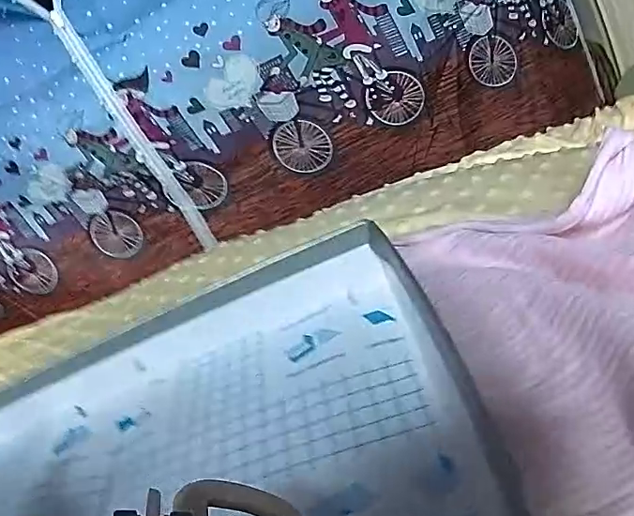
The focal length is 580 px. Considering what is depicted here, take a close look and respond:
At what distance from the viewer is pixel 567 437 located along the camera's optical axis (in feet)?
0.589

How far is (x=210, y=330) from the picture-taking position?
0.312 m

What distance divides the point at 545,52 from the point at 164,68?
2.071 ft

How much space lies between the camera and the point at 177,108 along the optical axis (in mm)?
884

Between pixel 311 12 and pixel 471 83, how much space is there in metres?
0.273

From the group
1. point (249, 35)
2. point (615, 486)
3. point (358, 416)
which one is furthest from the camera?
point (249, 35)

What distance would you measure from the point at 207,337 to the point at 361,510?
0.494 ft

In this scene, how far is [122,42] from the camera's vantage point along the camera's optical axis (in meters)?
0.831

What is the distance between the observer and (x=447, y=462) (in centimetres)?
19.6

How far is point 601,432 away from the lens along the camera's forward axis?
172mm

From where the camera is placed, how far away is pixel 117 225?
0.986 meters

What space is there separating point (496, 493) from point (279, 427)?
11.1 cm

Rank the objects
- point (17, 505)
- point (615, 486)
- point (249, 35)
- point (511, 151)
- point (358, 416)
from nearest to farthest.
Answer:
point (615, 486), point (358, 416), point (17, 505), point (511, 151), point (249, 35)

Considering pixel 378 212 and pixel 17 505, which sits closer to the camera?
pixel 17 505

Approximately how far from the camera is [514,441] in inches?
7.46

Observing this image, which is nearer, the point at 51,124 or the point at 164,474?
the point at 164,474

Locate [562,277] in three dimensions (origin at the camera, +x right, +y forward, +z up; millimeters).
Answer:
(100, 218, -3)

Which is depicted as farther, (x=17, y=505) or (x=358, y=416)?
(x=17, y=505)

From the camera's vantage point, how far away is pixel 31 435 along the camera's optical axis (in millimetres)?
316

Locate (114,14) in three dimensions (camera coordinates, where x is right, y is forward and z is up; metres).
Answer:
(-0.283, 0.812, 0.394)

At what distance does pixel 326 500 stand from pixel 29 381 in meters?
0.219

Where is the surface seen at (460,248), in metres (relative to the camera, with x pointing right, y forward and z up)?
(0.073, 0.284, 0.007)

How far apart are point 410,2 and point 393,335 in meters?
0.716
